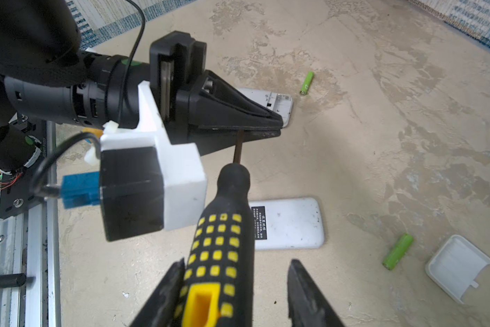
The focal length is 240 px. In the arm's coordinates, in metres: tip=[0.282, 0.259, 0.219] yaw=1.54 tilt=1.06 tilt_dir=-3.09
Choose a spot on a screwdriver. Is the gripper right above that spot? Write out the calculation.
Screwdriver: at (215, 307)
Going straight down, the gripper lands at: (233, 277)
Error right in the image ≈ -0.003 m
Error up in the image ≈ -0.010 m
Image right, in the arm's axes = (cos(yaw), sin(yaw)) = (cos(1.54), sin(1.54)) = (0.031, 1.000)
Image up, in the arm's axes = (-sin(yaw), cos(yaw)) = (-1.000, 0.031)
Move = error right · image right + error up · image up = -0.003 · (0.031, 1.000) + (-0.010) · (-1.000, 0.031) = (0.010, -0.003) m
New position = tip + move = (0.282, 0.259) + (0.010, -0.003) = (0.292, 0.256) m
Length of the move = √(0.010² + (-0.003)²) = 0.010 m
Lined up (within 0.02 m)? 0.010 < 0.02, so yes
